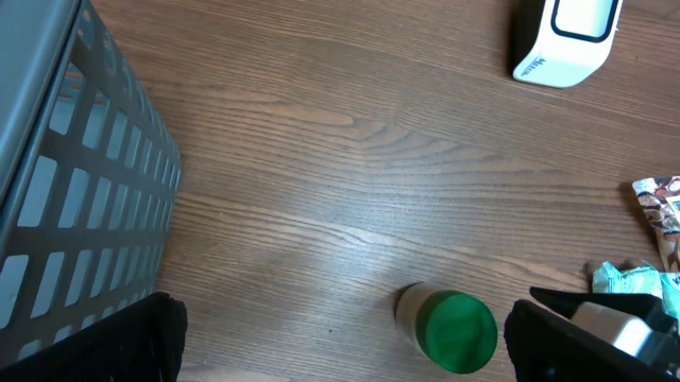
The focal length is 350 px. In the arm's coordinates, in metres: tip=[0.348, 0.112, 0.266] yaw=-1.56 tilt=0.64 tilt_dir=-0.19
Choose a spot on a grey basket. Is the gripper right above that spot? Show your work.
Grey basket: at (90, 171)
Spot straight below the gripper: (301, 266)
Error right in the picture ≈ -0.103 m
Error up in the picture ≈ 0.052 m
Picture right, in the arm's axes = (cos(yaw), sin(yaw)) = (cos(-1.56), sin(-1.56)) = (0.011, -1.000)
Picture up, in the arm's axes = (-sin(yaw), cos(yaw)) = (1.000, 0.011)
Move = error right × picture right + error up × picture up = -0.103 × (0.011, -1.000) + 0.052 × (1.000, 0.011) = (0.051, 0.104) m
New position = tip + move = (0.348, 0.112) + (0.051, 0.104) = (0.399, 0.216) m
Length of the move = √(0.051² + 0.104²) = 0.116 m
Lined up (within 0.02 m)? 0.116 ≥ 0.02, so no
